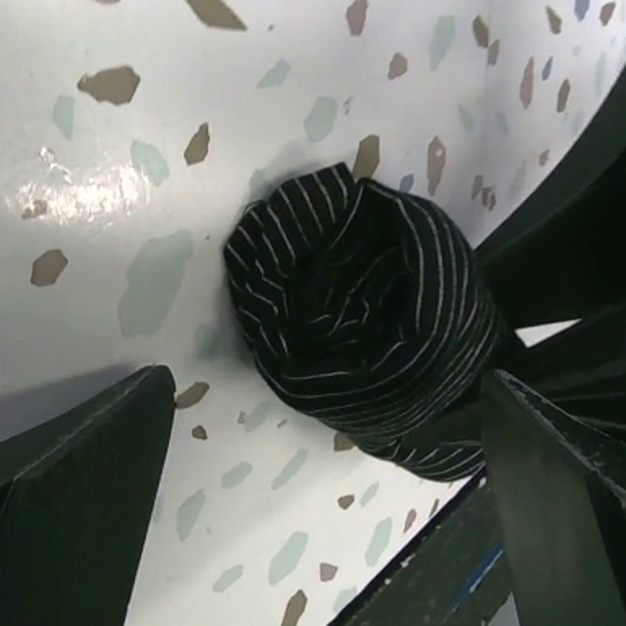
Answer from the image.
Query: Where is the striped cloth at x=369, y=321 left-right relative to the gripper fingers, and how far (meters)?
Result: Right: 0.011 m.
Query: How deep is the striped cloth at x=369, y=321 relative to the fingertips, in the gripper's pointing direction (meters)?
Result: About 0.015 m.
